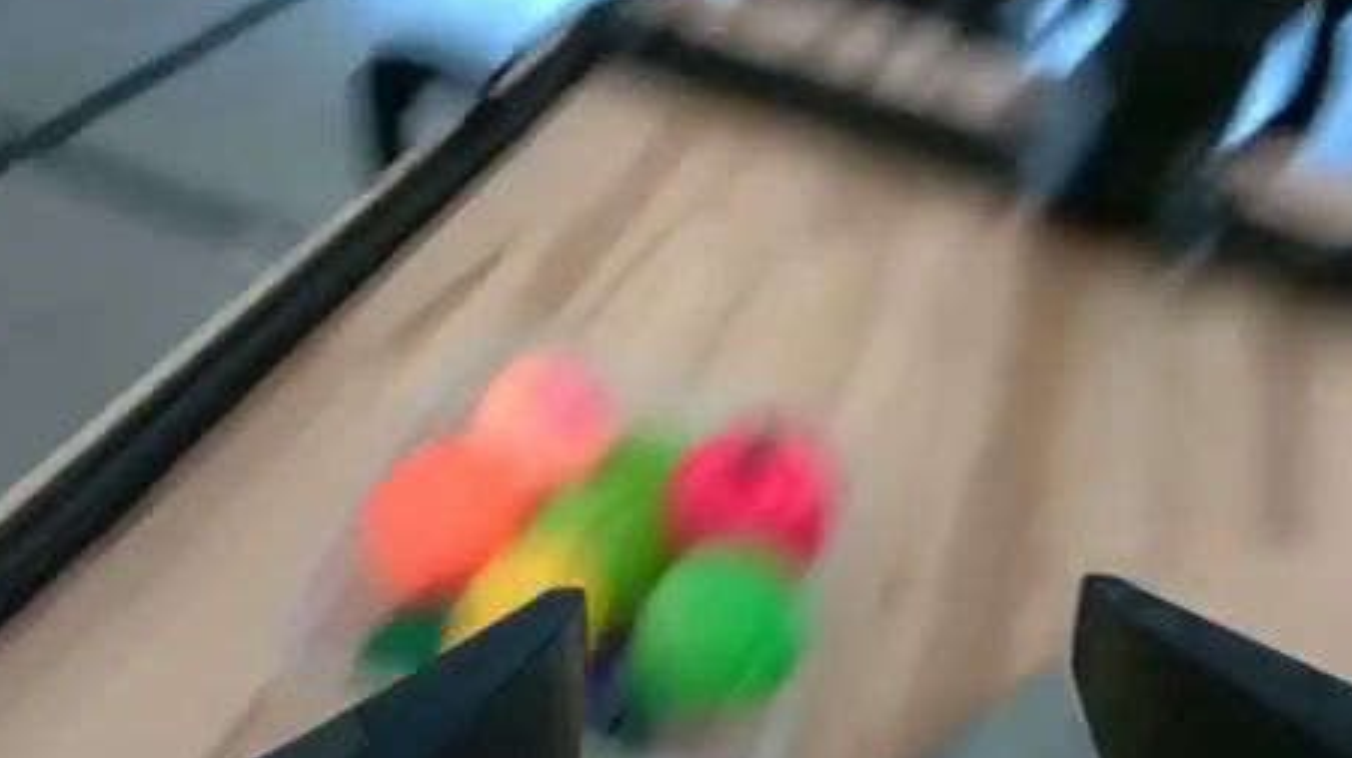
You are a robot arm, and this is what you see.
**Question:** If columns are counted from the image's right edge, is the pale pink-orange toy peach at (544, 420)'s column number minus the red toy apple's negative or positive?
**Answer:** positive

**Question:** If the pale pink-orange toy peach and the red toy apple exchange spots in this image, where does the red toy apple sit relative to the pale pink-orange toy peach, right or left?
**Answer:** left

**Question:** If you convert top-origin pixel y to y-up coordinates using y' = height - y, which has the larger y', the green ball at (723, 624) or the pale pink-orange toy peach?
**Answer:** the pale pink-orange toy peach

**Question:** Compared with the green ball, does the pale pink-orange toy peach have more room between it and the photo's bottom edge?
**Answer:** yes

